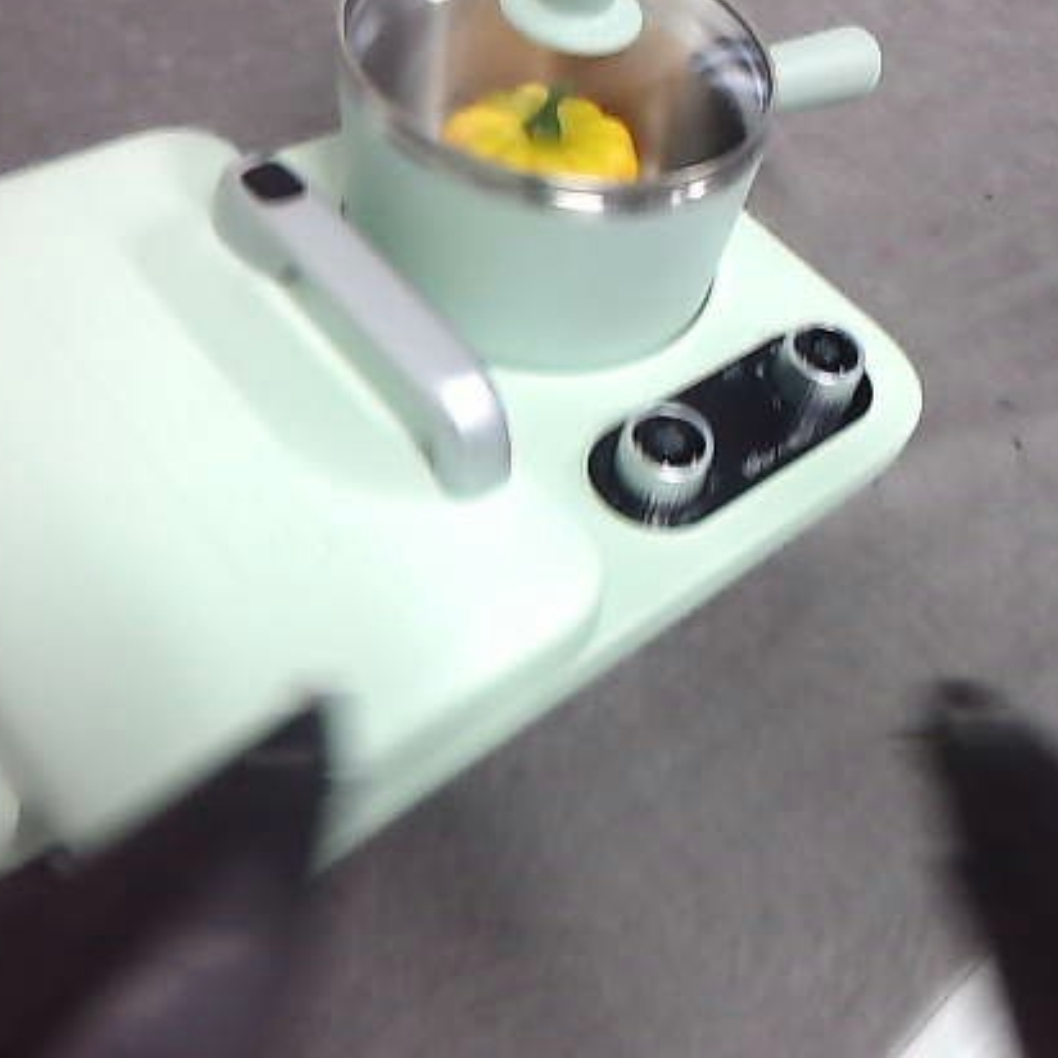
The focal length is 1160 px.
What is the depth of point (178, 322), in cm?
37.6
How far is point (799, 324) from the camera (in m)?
0.458
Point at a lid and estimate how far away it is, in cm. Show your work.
Pixel: (427, 32)
Opposite edges: (343, 5), (767, 105)
Apparent span = sqrt((767 - 343)^2 + (105 - 5)^2) = 436 px
Physical span ≈ 15.5 cm
Depth = focal length * physical span / apparent span = 1160 * 15.5 / 436 = 41.2 cm
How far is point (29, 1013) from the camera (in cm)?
7.0
